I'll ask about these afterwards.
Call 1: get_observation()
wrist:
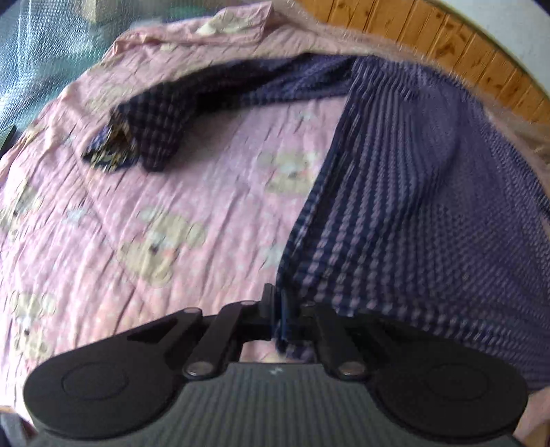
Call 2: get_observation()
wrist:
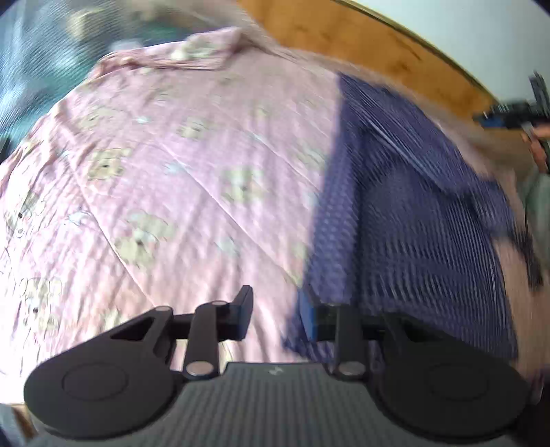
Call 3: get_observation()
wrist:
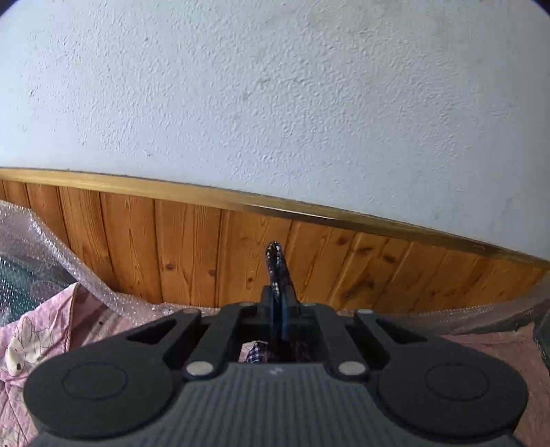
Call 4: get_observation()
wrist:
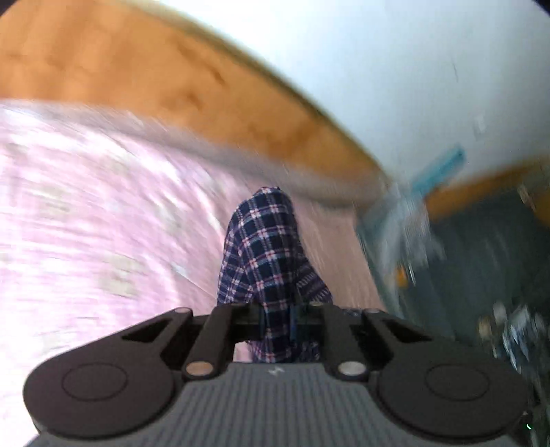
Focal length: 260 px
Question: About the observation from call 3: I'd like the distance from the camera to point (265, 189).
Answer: 282 mm

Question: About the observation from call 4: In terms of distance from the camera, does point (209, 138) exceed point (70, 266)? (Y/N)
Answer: Y

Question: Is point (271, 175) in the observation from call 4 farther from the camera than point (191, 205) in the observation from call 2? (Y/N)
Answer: Y

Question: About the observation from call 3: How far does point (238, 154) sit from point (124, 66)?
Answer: 176 mm

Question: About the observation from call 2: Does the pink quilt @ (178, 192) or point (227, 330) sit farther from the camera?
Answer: the pink quilt @ (178, 192)

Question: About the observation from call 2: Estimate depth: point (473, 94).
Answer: 551 mm

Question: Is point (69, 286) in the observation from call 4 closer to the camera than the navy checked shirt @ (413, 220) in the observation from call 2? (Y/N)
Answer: Y

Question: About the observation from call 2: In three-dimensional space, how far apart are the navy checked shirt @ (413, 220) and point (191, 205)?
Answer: 345 mm

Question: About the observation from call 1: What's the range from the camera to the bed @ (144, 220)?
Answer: 205 mm

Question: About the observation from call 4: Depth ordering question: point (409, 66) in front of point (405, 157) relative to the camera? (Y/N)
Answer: Y

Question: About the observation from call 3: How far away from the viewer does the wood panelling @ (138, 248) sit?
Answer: 332 mm

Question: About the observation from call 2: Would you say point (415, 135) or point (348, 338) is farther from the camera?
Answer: point (415, 135)

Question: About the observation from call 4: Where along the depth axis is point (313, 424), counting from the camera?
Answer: 41 mm

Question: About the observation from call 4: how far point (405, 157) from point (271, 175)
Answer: 460 mm

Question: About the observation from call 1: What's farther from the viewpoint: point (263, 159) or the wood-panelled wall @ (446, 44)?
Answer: the wood-panelled wall @ (446, 44)

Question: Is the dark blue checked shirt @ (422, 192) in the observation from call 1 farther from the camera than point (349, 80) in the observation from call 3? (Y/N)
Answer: Y

